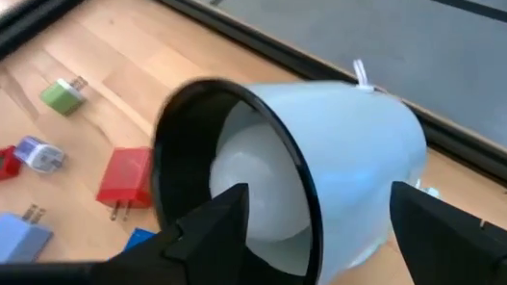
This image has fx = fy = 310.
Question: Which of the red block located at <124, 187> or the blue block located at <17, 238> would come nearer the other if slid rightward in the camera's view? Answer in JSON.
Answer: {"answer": "the blue block"}

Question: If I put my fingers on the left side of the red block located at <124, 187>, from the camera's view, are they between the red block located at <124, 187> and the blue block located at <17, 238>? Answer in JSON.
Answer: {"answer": "yes"}

